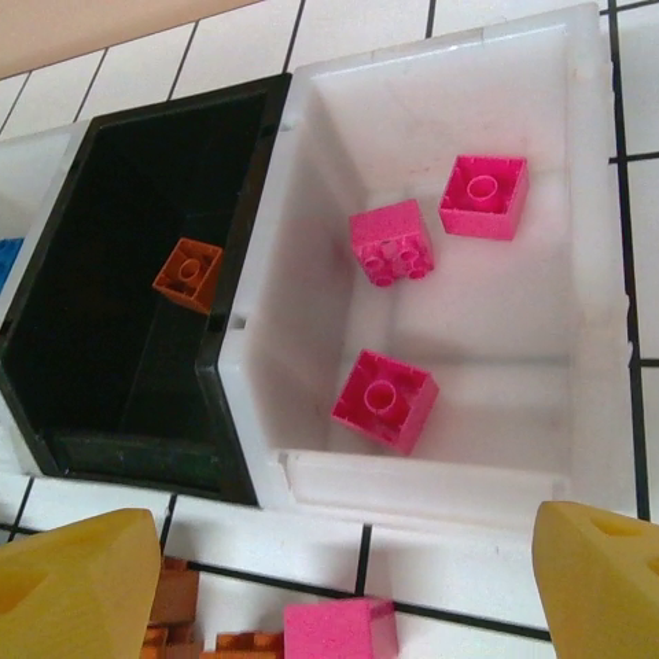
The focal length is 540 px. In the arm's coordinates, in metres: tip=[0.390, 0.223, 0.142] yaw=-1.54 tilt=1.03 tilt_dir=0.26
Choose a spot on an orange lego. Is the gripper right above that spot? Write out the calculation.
Orange lego: at (186, 280)
Where the gripper would land: (472, 591)
Offset right in the picture ≈ -0.121 m
Offset up in the picture ≈ 0.151 m
Picture right, in the arm's axes = (cos(yaw), sin(yaw)) = (cos(-1.54), sin(-1.54)) = (0.031, -1.000)
Picture up, in the arm's axes = (-sin(yaw), cos(yaw)) = (1.000, 0.031)
Move = offset right × picture right + offset up × picture up = -0.121 × (0.031, -1.000) + 0.151 × (1.000, 0.031) = (0.147, 0.126) m
Goal = tip + move = (0.390, 0.223) + (0.147, 0.126) = (0.537, 0.349) m
Distance to move = √(0.147² + 0.126²) = 0.194 m
Lined up (within 0.02 m)? 0.194 ≥ 0.02, so no
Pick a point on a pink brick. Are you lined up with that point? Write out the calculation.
Pink brick: at (387, 398)
Where the gripper would land: (472, 591)
Offset right in the picture ≈ -0.020 m
Offset up in the picture ≈ 0.071 m
Picture right, in the arm's axes = (cos(yaw), sin(yaw)) = (cos(-1.54), sin(-1.54)) = (0.031, -1.000)
Picture up, in the arm's axes = (-sin(yaw), cos(yaw)) = (1.000, 0.031)
Move = offset right × picture right + offset up × picture up = -0.020 × (0.031, -1.000) + 0.071 × (1.000, 0.031) = (0.070, 0.022) m
Goal = tip + move = (0.390, 0.223) + (0.070, 0.022) = (0.460, 0.245) m
Distance to move = √(0.070² + 0.022²) = 0.073 m
Lined up (within 0.02 m)? 0.073 ≥ 0.02, so no
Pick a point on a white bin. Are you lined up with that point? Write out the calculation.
White bin: at (515, 323)
Where the gripper would land: (472, 591)
Offset right in the picture ≈ 0.034 m
Offset up in the picture ≈ 0.102 m
Picture right, in the arm's axes = (cos(yaw), sin(yaw)) = (cos(-1.54), sin(-1.54)) = (0.031, -1.000)
Picture up, in the arm's axes = (-sin(yaw), cos(yaw)) = (1.000, 0.031)
Move = offset right × picture right + offset up × picture up = 0.034 × (0.031, -1.000) + 0.102 × (1.000, 0.031) = (0.103, -0.031) m
Goal = tip + move = (0.390, 0.223) + (0.103, -0.031) = (0.493, 0.192) m
Distance to move = √(0.103² + (-0.031)²) = 0.108 m
Lined up (within 0.02 m)? 0.108 ≥ 0.02, so no
